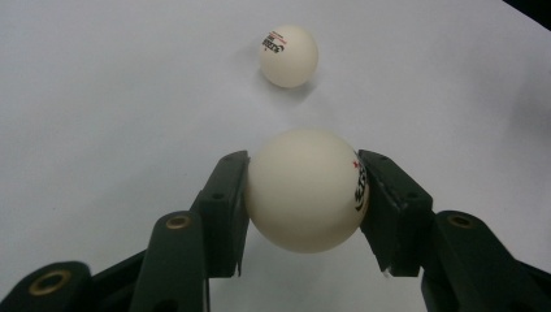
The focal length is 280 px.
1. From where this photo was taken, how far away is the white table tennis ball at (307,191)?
2.7 inches
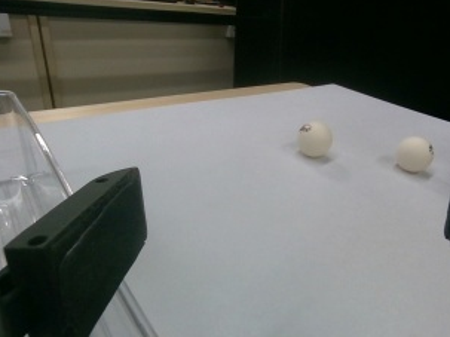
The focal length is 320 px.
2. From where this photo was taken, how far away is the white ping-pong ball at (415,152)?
13.6 inches
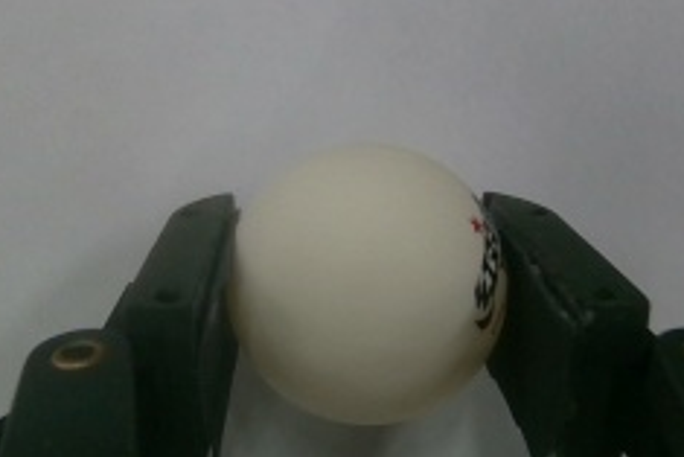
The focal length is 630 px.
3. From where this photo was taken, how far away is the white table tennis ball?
2.5 inches
